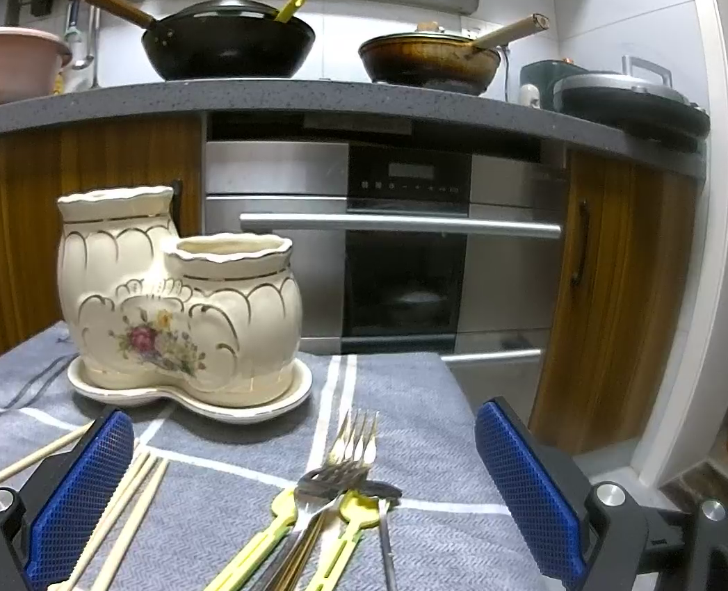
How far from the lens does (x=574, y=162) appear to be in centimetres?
66.4

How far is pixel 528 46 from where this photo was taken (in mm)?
1140

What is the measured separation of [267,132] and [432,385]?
0.45m

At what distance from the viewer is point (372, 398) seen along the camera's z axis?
1.046ft

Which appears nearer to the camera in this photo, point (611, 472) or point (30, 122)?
point (30, 122)

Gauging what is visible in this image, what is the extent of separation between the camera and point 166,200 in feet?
0.84

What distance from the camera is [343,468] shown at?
0.23 meters

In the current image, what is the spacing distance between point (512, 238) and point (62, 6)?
1.32 metres

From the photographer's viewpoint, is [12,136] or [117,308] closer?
[117,308]

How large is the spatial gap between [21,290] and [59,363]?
342 millimetres

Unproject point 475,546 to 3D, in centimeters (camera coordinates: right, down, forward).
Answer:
(5.8, 12.1, 17.8)

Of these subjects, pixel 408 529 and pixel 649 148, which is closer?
pixel 408 529

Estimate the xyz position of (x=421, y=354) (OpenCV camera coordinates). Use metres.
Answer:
(0.055, 0.056, 0.408)

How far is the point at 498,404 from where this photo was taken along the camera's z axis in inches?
4.21

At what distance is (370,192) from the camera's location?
0.60 meters

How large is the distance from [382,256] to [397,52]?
1.503 ft

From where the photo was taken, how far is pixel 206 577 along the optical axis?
14.9 cm

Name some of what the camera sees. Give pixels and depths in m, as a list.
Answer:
- cream ceramic utensil holder (181, 309): 0.232 m
- oven (403, 247): 0.634 m
